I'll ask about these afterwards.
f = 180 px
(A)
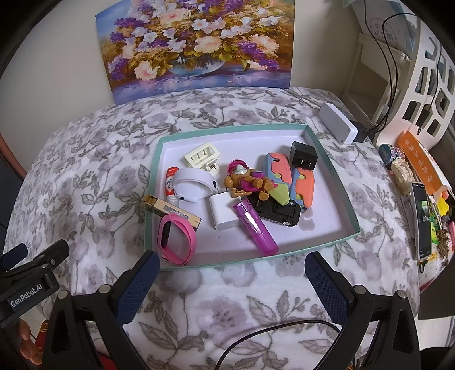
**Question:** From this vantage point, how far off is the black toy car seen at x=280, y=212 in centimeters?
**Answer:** approx. 21.8 centimetres

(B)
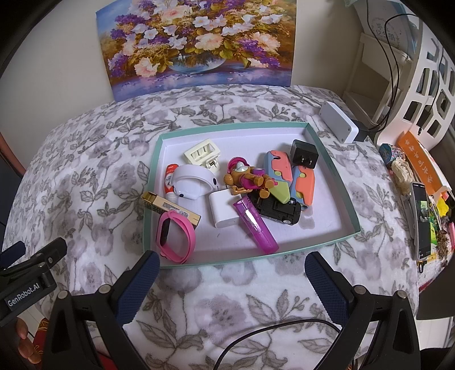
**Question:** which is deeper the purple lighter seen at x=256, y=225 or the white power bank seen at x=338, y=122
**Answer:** the white power bank

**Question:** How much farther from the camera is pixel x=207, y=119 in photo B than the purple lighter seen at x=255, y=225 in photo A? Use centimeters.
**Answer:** 14.6 centimetres

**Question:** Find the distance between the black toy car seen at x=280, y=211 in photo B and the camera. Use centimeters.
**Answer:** approx. 21.6 centimetres

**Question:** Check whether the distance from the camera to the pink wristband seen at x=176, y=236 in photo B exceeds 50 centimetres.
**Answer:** no

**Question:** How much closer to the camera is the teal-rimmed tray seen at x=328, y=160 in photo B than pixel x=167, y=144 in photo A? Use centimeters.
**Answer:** 4.2 centimetres

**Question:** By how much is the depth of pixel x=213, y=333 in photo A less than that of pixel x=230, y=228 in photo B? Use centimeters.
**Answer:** 6.4 centimetres

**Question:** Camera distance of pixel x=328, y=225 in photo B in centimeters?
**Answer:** approx. 23.2 centimetres

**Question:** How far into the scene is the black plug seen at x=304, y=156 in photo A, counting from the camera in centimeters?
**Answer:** approx. 24.5 centimetres

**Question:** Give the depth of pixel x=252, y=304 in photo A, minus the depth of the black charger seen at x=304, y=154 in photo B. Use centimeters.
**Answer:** -5.3 centimetres

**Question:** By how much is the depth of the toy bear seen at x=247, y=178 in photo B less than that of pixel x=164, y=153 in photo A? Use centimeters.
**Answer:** 9.1 centimetres

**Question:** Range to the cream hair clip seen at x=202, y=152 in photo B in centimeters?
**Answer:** approx. 26.6 centimetres

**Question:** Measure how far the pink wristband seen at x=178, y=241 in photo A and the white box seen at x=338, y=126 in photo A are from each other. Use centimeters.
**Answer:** approx. 39.4 centimetres

